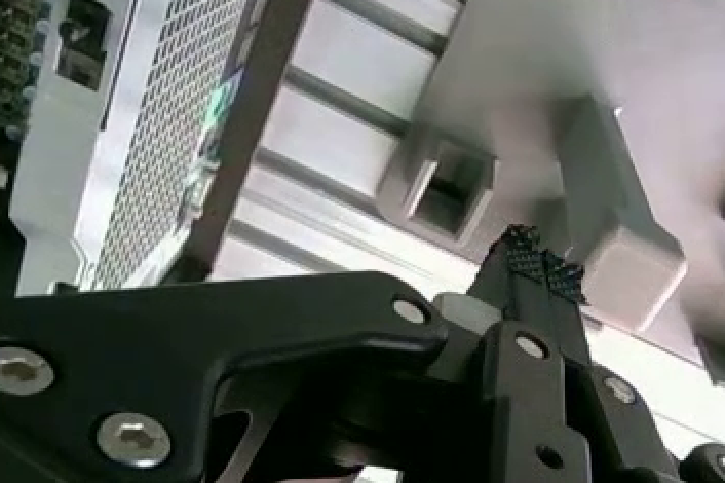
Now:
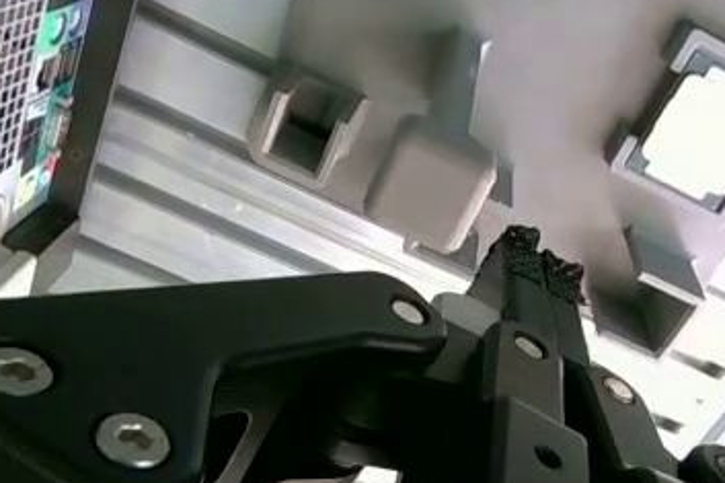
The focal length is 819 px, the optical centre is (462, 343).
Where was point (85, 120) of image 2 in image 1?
[227, 181]
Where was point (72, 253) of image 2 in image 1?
hidden
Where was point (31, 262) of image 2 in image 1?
hidden
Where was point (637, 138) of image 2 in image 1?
out of view
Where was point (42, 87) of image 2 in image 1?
[200, 155]
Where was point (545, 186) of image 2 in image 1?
hidden
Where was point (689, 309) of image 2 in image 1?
out of view
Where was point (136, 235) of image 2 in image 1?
hidden
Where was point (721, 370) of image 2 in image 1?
out of view
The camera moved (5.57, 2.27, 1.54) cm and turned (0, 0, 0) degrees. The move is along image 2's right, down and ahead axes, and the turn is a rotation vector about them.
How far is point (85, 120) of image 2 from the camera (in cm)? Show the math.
Same point in image 1: (227, 181)
Lens distortion: small
Corrected for the turn = (227, 181) rotated by (0, 0, 0) degrees = (227, 181)
Parallax in x = 227 - 85 = 142 px
Pixels from centre = 227 - 462 = -235 px
Depth = (focal length * move right - pixels from centre * move ahead) / parallax = (819 * 5.57 - (-235) * 1.54) / 142 = (4561.83 - (-361.9)) / 142 = 4923.73 / 142 = 34.7 cm
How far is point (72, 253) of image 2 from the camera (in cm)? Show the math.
Same point in image 1: hidden, so can't triangulate
Depth by eye: about 37.9 cm
